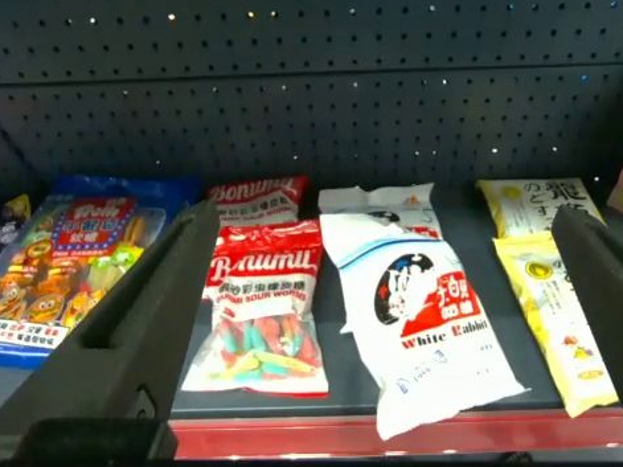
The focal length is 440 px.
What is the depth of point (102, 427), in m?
0.062
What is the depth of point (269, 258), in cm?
38.9
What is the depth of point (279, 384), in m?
0.336
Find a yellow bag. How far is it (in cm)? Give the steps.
Location: (529, 254)
Endpoints: (521, 237), (590, 406)
Size in the image = sqrt((590 - 521)**2 + (406 - 237)**2) = 183 px
Actual size ~ 16.2 cm
Depth = focal length * actual size / size in the image = 440 * 16.2 / 183 = 39.0 cm
